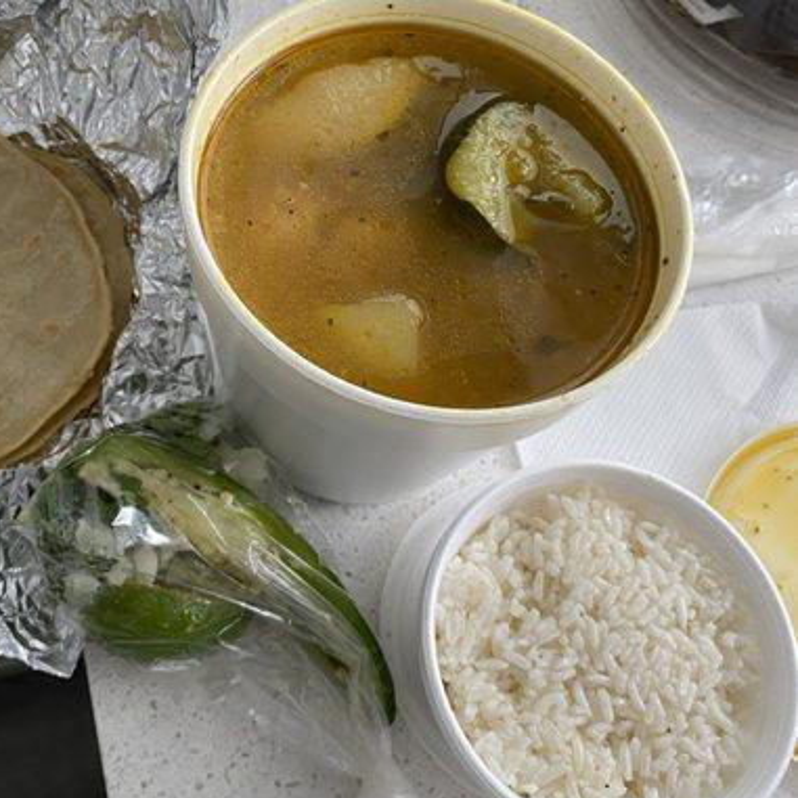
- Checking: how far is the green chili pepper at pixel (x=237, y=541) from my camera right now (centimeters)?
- 50.1 centimetres
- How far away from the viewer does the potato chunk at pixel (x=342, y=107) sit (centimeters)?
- 48.8 centimetres
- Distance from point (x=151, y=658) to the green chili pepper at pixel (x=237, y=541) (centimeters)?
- 4.1 centimetres
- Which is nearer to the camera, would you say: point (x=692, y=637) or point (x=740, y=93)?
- Point (x=692, y=637)
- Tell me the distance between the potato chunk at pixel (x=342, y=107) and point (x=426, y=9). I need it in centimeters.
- 3.3 centimetres
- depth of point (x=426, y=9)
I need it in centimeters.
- 48.8 centimetres
